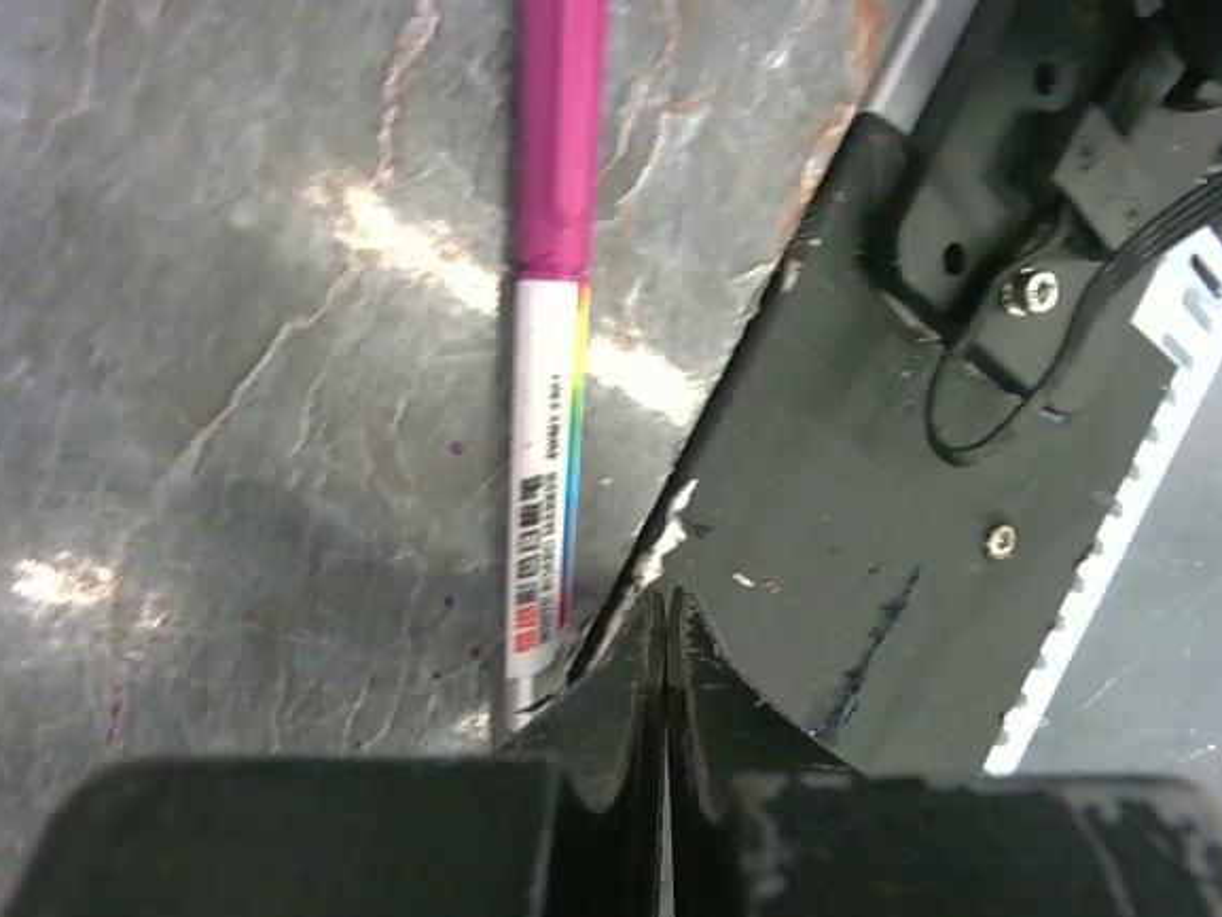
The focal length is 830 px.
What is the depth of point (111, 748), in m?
0.12
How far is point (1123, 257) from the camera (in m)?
0.17
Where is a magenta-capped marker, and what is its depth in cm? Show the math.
Location: (568, 189)
Endpoints: (521, 136), (595, 140)
Apparent span = √((595 - 521)² + (140 - 136)²) = 74 px
Physical span ≈ 1.1 cm
Depth = focal length · physical span / apparent span = 830 · 1.1 / 74 = 12.3 cm
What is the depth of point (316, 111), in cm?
11.6
